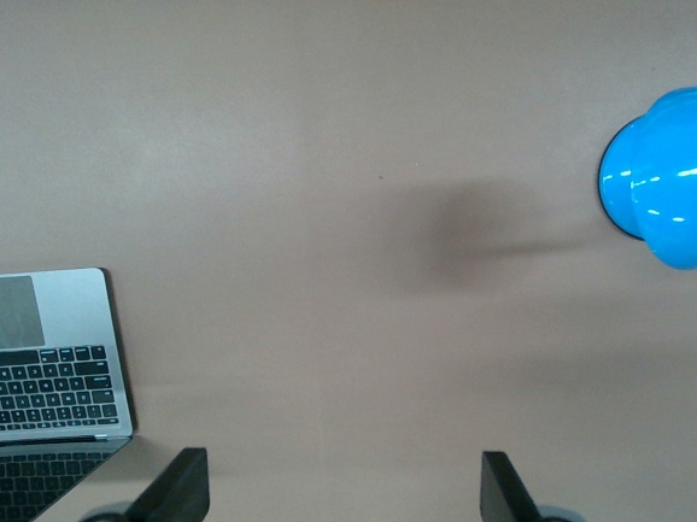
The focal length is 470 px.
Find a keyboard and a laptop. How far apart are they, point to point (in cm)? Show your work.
Keyboard: at (42, 388), depth: about 55.8 cm
Laptop: at (60, 418), depth: about 56.6 cm
Offset across the image: about 4.2 cm
Depth offset = 56.6 - 55.8 = 0.8 cm
Straight-line distance = sqrt(offset across the image^2 + depth offset^2) = sqrt(4.2^2 + 0.8^2) = 4.3 cm
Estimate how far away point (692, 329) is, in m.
0.541
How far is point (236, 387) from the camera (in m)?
0.562
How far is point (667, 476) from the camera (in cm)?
57.5
